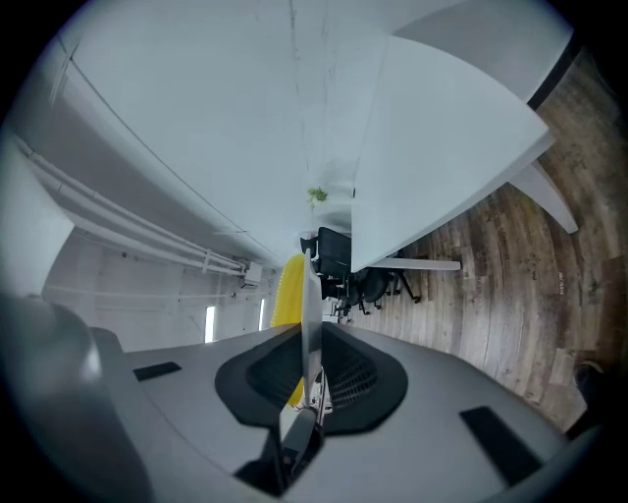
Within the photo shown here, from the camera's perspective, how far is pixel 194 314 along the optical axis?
2542mm

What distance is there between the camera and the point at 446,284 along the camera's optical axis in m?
0.93

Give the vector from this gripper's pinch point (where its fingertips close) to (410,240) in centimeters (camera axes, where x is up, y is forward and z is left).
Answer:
(7.9, 19.1, -21.7)

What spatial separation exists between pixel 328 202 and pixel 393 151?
673mm

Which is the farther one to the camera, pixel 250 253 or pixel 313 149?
pixel 250 253

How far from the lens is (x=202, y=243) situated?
9.522 ft

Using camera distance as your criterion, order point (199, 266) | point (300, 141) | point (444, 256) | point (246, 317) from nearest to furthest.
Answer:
point (300, 141) < point (444, 256) < point (199, 266) < point (246, 317)

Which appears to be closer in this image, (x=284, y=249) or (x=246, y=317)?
(x=284, y=249)

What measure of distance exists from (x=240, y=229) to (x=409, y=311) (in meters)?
2.48

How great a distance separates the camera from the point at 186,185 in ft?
3.42

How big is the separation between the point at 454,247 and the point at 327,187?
3.570 ft

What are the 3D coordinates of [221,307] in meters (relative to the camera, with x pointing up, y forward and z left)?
(-1.480, 3.432, 2.548)

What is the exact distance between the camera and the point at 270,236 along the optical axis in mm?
2321

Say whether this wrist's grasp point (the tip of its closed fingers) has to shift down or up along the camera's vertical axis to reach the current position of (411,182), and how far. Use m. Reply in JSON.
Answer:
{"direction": "up", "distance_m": 0.207}

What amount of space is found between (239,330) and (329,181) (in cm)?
504.8

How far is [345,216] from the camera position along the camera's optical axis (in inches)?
59.40

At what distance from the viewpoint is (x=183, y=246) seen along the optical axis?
1573 mm

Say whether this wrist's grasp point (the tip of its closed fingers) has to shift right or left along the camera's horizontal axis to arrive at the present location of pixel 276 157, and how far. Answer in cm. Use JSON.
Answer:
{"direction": "left", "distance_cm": 24.5}

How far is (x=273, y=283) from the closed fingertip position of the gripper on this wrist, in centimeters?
606.7

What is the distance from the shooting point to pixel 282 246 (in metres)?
2.87

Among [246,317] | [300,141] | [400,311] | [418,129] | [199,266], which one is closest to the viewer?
[418,129]

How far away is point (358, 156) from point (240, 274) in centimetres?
363.7

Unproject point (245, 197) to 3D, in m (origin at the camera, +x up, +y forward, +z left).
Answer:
(0.509, 1.280, 0.670)

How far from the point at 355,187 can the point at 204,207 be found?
1677 mm

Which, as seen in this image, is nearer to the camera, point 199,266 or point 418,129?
point 418,129

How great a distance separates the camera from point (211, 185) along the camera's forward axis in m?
1.08

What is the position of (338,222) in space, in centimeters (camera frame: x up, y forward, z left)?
(33.3, 166.3, -24.5)
